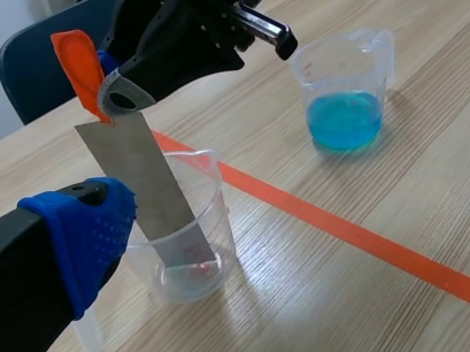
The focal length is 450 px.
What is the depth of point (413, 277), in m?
0.33
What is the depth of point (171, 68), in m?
0.23
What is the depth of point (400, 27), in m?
0.64
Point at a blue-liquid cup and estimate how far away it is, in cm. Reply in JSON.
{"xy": [345, 60], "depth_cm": 46.5}
